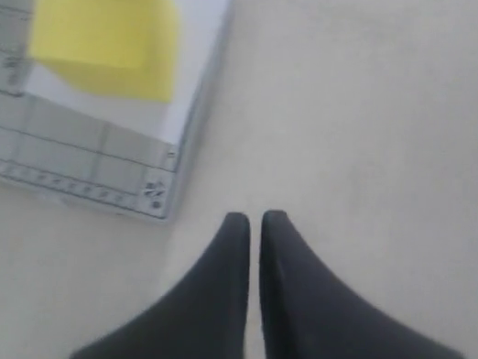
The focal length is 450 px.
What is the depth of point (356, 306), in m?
0.08
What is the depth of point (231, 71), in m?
0.34
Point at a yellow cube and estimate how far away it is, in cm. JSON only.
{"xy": [105, 27], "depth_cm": 24.4}
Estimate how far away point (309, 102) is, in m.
0.33
